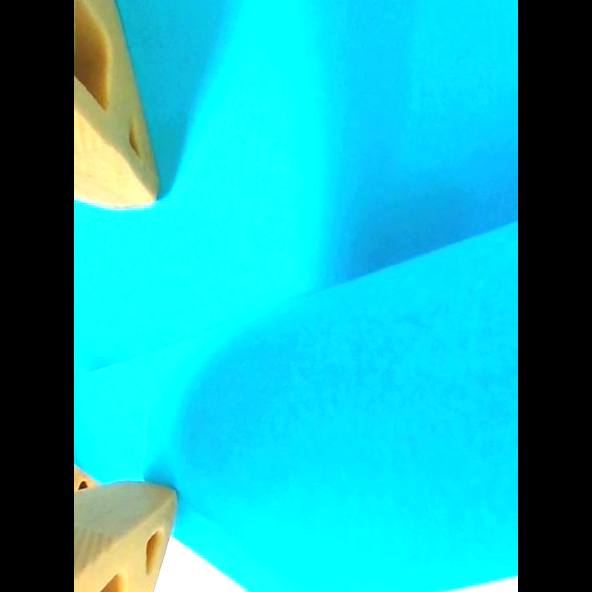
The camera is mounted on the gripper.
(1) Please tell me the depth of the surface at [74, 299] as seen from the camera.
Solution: 12.0cm
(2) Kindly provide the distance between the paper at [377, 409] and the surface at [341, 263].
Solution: 2.3cm
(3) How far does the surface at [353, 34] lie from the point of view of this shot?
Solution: 6.2cm
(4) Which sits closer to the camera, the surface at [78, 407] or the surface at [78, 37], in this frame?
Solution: The surface at [78, 37]
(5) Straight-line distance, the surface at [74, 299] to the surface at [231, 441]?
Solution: 5.6cm
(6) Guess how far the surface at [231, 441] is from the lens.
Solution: 9.1cm
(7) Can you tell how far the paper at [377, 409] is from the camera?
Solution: 7.5cm
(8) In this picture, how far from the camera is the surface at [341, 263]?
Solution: 7.4cm
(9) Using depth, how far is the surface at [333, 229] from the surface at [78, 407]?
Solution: 9.0cm
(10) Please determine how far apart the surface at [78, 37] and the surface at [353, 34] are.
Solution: 4.0cm
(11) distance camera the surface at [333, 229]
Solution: 7.3cm
